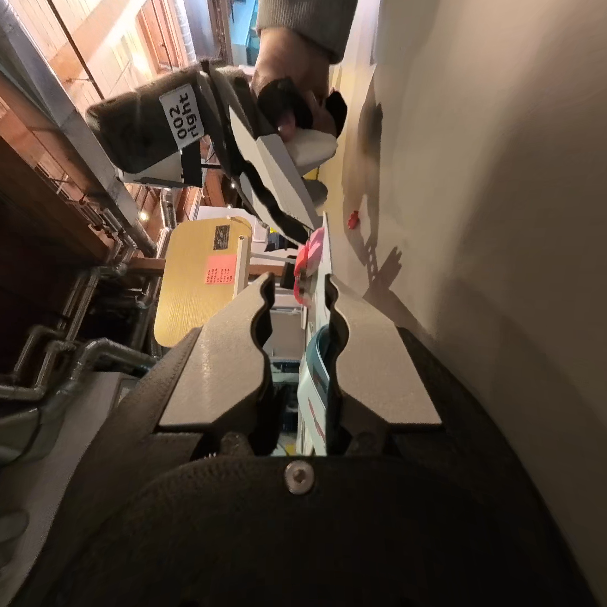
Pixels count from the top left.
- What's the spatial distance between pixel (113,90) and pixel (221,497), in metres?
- 5.298 metres
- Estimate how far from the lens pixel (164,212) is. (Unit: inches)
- It's roughly 168.0 inches from the lens.
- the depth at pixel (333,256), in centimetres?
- Roughly 29.7 centimetres.
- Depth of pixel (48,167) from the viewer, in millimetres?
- I'd say 2868 millimetres.
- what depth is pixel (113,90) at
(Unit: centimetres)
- Somewhere near 353.7 centimetres.
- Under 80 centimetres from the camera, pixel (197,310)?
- yes
